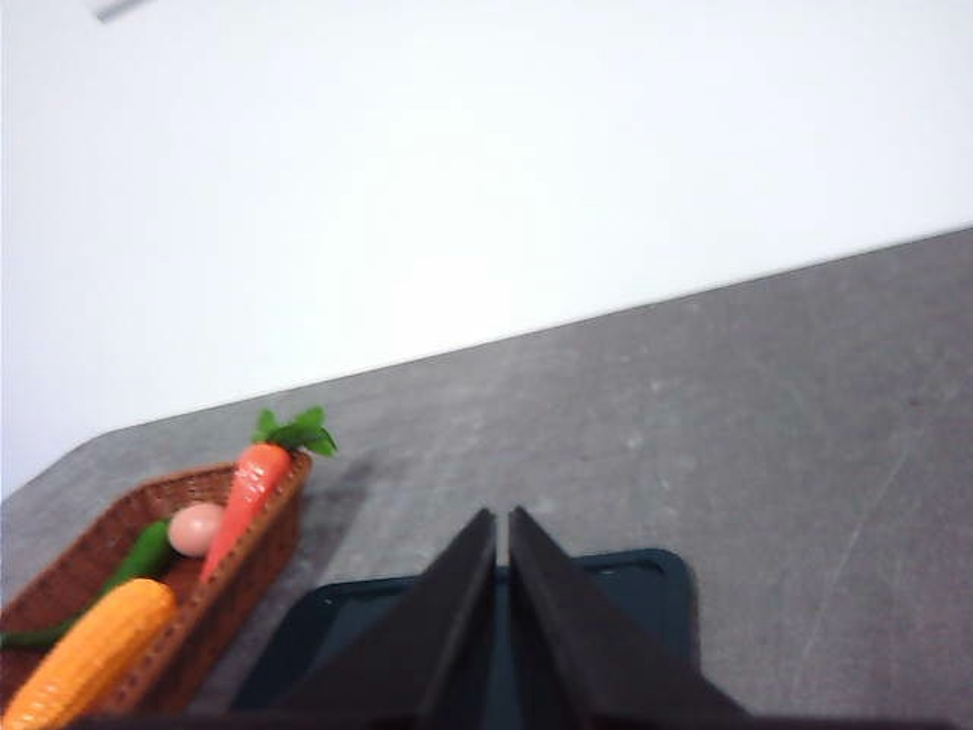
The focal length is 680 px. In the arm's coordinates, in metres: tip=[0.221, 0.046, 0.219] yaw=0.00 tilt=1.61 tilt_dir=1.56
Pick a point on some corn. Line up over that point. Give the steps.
Corn: at (91, 656)
Going straight down, the gripper lands: below the picture
Gap right in the picture: about -0.321 m
Gap up in the picture: about 0.235 m
Picture right, in the arm's axes = (cos(yaw), sin(yaw)) = (cos(0.00), sin(0.00)) = (1.000, 0.000)
Picture up, in the arm's axes = (-sin(yaw), cos(yaw)) = (0.000, 1.000)
Move = gap right * picture right + gap up * picture up = -0.321 * (1.000, 0.000) + 0.235 * (0.000, 1.000) = (-0.321, 0.235) m
Target = tip + move = (0.221, 0.046) + (-0.321, 0.235) = (-0.100, 0.281) m
Distance to move = sqrt((-0.321)^2 + 0.235^2) = 0.398 m
Lined up already (within 0.02 m)? 0.398 >= 0.02, so no
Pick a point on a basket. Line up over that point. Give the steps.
Basket: at (230, 584)
Going straight down, the gripper lands: below the picture
Gap right in the picture: about -0.243 m
Gap up in the picture: about 0.274 m
Picture right, in the arm's axes = (cos(yaw), sin(yaw)) = (cos(0.00), sin(0.00)) = (1.000, 0.000)
Picture up, in the arm's axes = (-sin(yaw), cos(yaw)) = (0.000, 1.000)
Move = gap right * picture right + gap up * picture up = -0.243 * (1.000, 0.000) + 0.274 * (0.000, 1.000) = (-0.243, 0.274) m
Target = tip + move = (0.221, 0.046) + (-0.243, 0.274) = (-0.022, 0.320) m
Distance to move = sqrt((-0.243)^2 + 0.274^2) = 0.366 m
Lined up already (within 0.02 m)? 0.366 >= 0.02, so no
